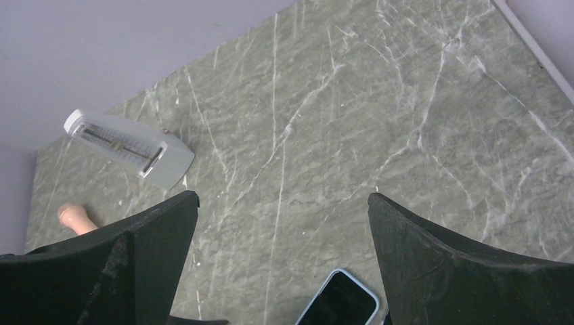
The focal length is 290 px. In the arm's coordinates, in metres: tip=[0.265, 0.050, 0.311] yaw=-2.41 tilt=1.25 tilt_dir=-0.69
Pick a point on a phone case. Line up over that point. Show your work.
Phone case: at (338, 270)
Going straight down, the gripper lands at: (378, 241)
Error right in the picture ≈ -0.058 m
Error up in the picture ≈ -0.038 m
Picture right, in the arm's axes = (cos(yaw), sin(yaw)) = (cos(-2.41), sin(-2.41)) = (-0.744, -0.668)
Picture up, in the arm's axes = (-sin(yaw), cos(yaw)) = (0.668, -0.744)
Move = error right × picture right + error up × picture up = -0.058 × (-0.744, -0.668) + (-0.038) × (0.668, -0.744) = (0.018, 0.067) m
Target = tip + move = (0.265, 0.050) + (0.018, 0.067) = (0.283, 0.117) m
Distance to move = √(0.018² + 0.067²) = 0.069 m
Lined up before moving (within 0.02 m)? 0.069 ≥ 0.02, so no
